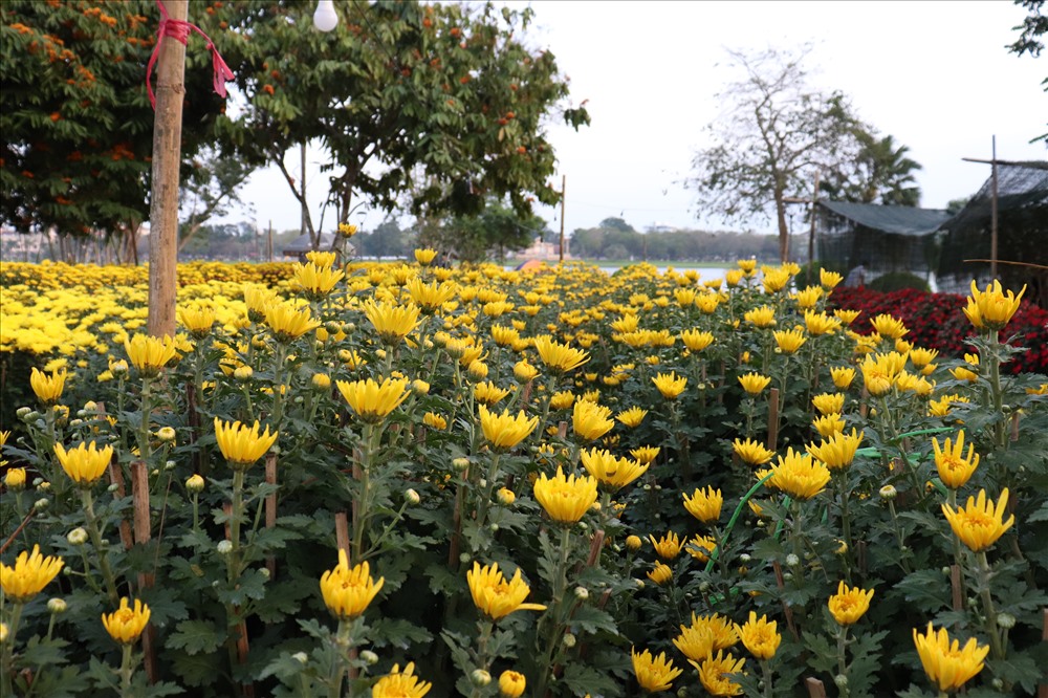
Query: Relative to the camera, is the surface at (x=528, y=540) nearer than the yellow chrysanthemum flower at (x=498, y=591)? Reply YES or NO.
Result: NO
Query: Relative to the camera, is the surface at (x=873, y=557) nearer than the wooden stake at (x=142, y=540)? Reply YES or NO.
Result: NO
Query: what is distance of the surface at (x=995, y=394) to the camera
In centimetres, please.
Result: ~103.6 cm
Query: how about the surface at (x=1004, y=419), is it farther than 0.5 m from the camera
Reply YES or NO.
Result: YES
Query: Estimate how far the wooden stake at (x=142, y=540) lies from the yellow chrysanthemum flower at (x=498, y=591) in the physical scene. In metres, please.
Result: ~0.351 m
